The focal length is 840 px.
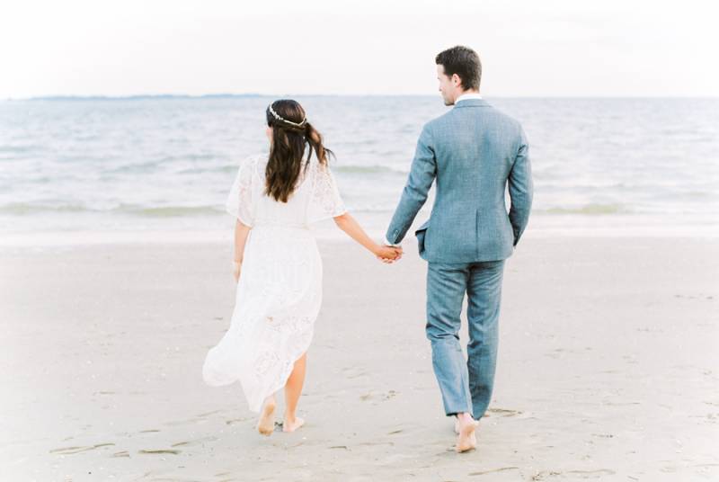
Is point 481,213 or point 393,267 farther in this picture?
point 393,267

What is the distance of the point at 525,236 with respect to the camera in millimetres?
11141

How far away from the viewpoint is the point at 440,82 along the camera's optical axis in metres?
4.01

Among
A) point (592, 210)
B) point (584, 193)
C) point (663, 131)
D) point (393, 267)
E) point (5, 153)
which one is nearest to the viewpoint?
point (393, 267)

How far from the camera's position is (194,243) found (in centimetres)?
1077

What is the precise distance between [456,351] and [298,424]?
0.96 metres

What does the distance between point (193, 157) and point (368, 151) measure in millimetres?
6295

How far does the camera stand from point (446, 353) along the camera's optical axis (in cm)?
399

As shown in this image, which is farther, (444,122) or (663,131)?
(663,131)

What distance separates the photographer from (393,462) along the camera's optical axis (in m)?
3.86

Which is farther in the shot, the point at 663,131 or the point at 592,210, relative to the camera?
the point at 663,131

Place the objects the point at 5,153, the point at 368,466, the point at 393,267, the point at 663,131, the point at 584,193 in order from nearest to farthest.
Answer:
the point at 368,466
the point at 393,267
the point at 584,193
the point at 5,153
the point at 663,131

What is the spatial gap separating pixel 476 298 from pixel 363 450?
91 centimetres

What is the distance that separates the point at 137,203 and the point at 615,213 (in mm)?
9320

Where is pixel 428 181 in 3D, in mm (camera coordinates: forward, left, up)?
(3904, -319, 277)

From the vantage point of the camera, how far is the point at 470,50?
12.8 ft

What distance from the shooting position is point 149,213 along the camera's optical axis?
610 inches

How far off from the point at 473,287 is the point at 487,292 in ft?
0.25

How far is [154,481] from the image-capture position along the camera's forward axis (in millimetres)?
3686

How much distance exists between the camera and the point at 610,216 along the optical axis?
14906 mm

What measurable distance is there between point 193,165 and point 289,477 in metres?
21.2

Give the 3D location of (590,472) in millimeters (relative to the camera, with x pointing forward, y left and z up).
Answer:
(3715, -1021, -1021)

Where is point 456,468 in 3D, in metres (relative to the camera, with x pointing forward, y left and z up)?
(3.78, -0.43, -1.02)
